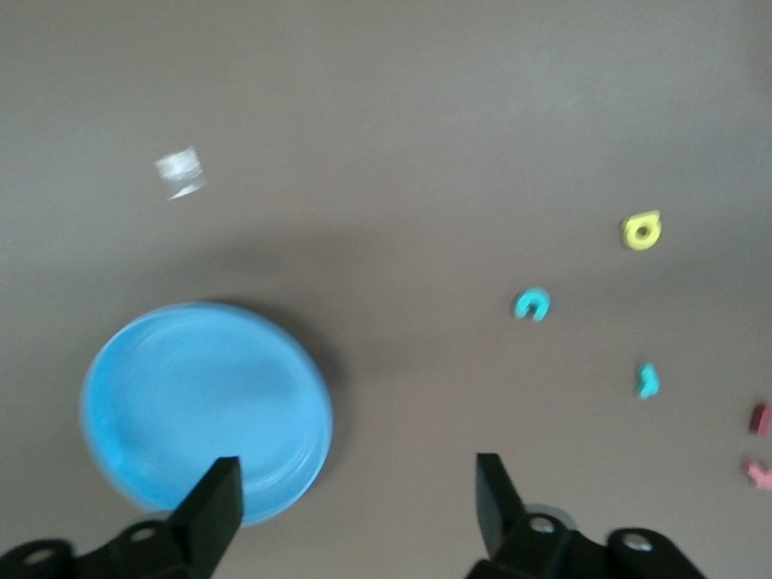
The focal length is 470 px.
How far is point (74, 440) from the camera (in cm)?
41.1
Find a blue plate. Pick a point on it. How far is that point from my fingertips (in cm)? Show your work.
Where the fingertips would meet: at (360, 471), depth: about 16.4 cm
Blue plate: at (199, 382), depth: about 39.1 cm
Forward = object depth - fingertip depth = 39.1 - 16.4 = 22.7 cm
Right of the fingertips: about -14.9 cm
Down from the fingertips: about 1.2 cm
Straight-line distance = sqrt(forward^2 + right^2 + down^2) = sqrt(22.7^2 + (-14.9)^2 + 1.2^2) = 27.2 cm
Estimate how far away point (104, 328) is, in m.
0.384
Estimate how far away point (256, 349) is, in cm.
38.2
